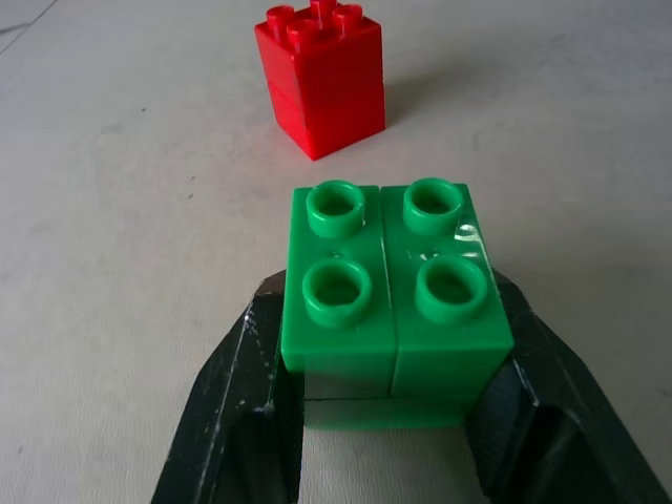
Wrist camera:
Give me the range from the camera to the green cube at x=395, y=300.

6 cm

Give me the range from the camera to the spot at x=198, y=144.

16 cm

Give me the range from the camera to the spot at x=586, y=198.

12 cm

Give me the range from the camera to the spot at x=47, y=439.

10 cm

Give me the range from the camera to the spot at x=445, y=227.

7 cm

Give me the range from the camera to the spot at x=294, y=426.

7 cm

